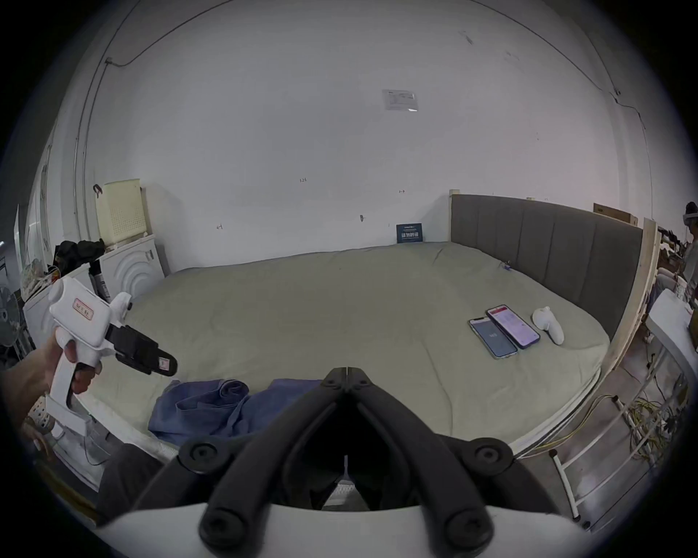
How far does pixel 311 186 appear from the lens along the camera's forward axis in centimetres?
117.4

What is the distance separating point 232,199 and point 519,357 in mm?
1578

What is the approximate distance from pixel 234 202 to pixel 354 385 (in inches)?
56.62

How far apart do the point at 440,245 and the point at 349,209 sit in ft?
1.96

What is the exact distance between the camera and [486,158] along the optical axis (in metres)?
1.11

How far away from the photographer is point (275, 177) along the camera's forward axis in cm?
113.7

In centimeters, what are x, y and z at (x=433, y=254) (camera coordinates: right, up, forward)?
(41.9, 12.7, 97.2)

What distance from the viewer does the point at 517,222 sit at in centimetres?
60.5

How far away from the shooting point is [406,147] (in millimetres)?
1101

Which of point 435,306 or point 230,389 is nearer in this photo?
point 230,389

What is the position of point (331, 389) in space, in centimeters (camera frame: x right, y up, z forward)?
(-0.8, -5.0, 8.4)

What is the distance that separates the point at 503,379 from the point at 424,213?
117.2 centimetres

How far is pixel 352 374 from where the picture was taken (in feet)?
0.33

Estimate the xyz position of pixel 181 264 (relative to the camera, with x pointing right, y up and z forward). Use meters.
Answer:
(-1.343, 0.119, 1.298)

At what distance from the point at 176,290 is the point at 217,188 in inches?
28.58

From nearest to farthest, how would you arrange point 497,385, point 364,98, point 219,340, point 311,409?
1. point 311,409
2. point 497,385
3. point 219,340
4. point 364,98

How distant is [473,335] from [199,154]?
5.827 ft

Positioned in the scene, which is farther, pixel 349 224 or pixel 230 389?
pixel 349 224

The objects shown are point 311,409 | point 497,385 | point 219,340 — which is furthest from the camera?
point 219,340

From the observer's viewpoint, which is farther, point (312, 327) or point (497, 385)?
point (312, 327)

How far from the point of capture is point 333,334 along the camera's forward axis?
0.49 m

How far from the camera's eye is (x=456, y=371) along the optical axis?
0.34 m

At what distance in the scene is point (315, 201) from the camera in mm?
1210
